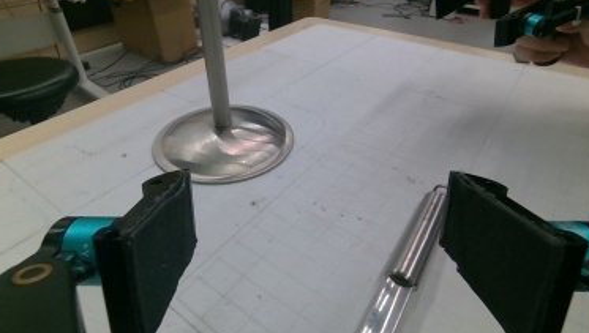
Relative to the camera, is the handle at x=408, y=251 nearer than the spot at x=322, y=179?
Options: No | Yes
Yes
Range to the spot at x=302, y=138?
Options: 94.8 cm | 150.9 cm | 59.5 cm | 37.4 cm
37.4 cm
Any idea how far the spot at x=78, y=21 is from the handle at x=408, y=251?
Options: 271.2 cm | 460.7 cm
271.2 cm
Distance of the spot at x=368, y=275 from the lens?
Options: 42.7 cm | 23.8 cm
23.8 cm
Depth of the spot at x=63, y=152 from the viewer?
Options: 64.4 cm | 34.7 cm
34.7 cm
Is the spot at x=296, y=254 or is the spot at x=78, y=21 the farther one from the camera?
Options: the spot at x=296, y=254 | the spot at x=78, y=21
the spot at x=78, y=21
Is the separation between the spot at x=408, y=174 and the camera under 50 cm?
Options: No | Yes
Yes
